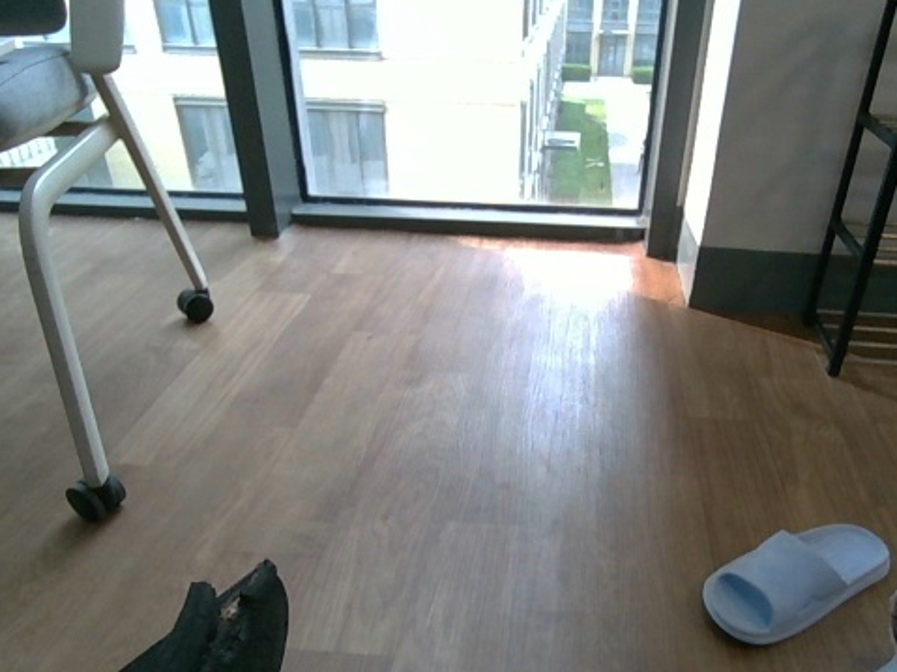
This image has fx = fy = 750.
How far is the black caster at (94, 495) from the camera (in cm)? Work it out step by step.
True size: about 6.0 cm
Endpoints: (75, 512), (117, 477)
Apparent size = sqrt((117 - 75)^2 + (512 - 477)^2) = 55 px
Depth = focal length * true size / apparent size = 750 * 6.0 / 55 = 81.8 cm
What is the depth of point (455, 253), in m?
1.599
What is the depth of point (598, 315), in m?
1.352
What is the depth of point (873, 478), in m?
0.951
